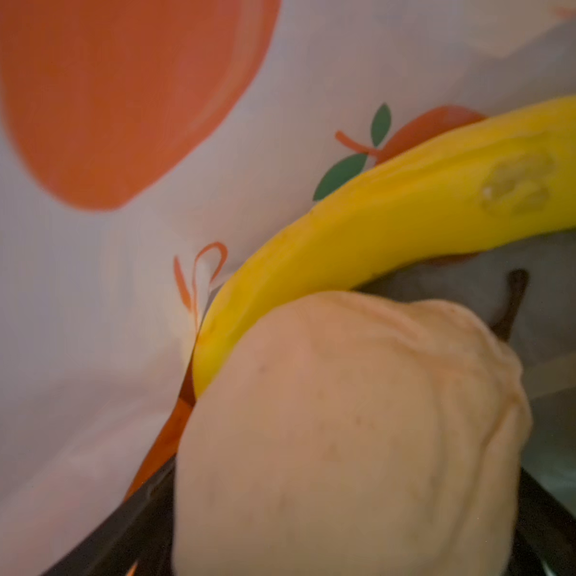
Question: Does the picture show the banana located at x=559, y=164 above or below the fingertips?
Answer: In the picture, the banana located at x=559, y=164 is above the fingertips.

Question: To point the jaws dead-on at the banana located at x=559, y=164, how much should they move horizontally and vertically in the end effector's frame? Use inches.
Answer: Move the gripper 2.0 in to the right and 3.0 in up.

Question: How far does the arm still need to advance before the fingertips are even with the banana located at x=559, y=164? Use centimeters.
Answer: About 1.4 cm, forward only.

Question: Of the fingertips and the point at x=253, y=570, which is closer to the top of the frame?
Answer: The fingertips are nearer the top of the frame than the point at x=253, y=570.

